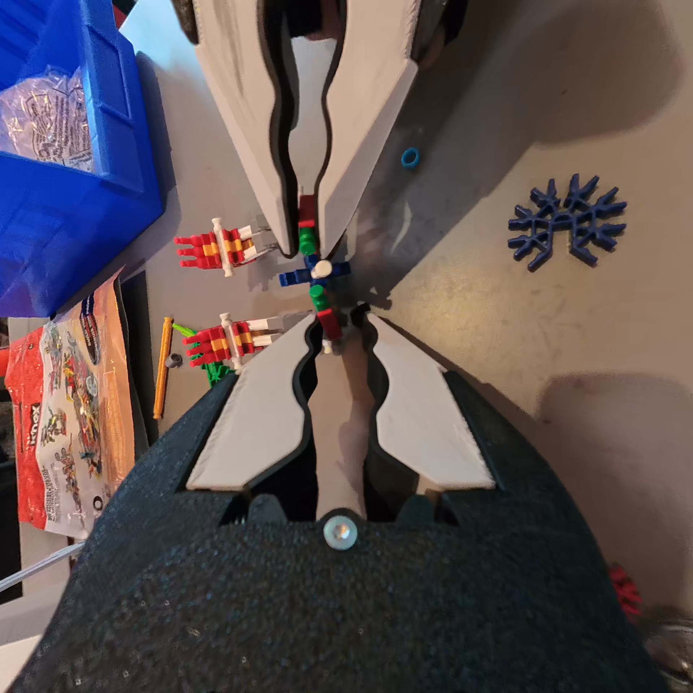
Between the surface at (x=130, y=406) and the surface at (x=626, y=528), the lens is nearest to the surface at (x=626, y=528).
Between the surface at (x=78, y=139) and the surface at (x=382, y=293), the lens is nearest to the surface at (x=382, y=293).
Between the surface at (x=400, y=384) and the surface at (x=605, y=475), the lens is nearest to the surface at (x=400, y=384).
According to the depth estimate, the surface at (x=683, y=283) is 103 mm from the camera.
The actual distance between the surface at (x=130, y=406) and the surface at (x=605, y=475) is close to 305 mm.
